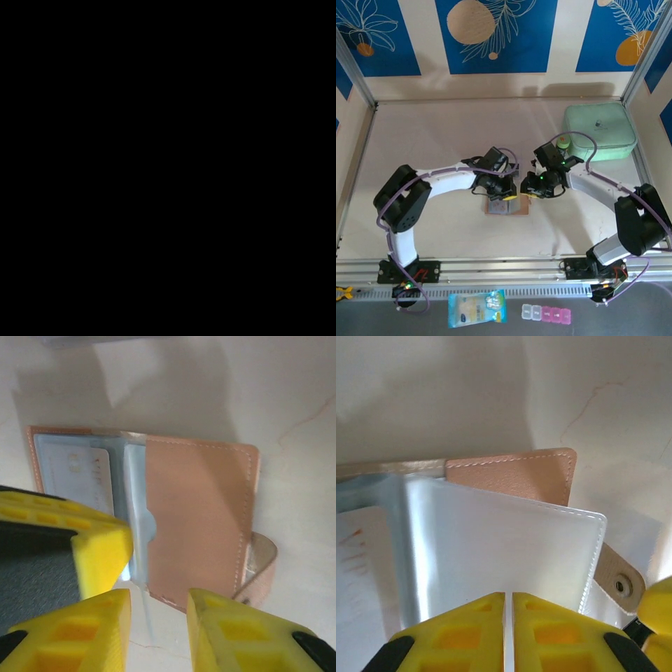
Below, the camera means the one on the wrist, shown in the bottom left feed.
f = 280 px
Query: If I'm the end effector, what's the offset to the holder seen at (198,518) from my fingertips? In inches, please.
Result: Go 0.8 inches right, 0.1 inches up and 2.1 inches forward.
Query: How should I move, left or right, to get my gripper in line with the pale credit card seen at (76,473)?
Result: Left!
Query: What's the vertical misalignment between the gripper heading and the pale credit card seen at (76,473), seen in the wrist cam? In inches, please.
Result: That's 0.6 inches up, gripper frame.
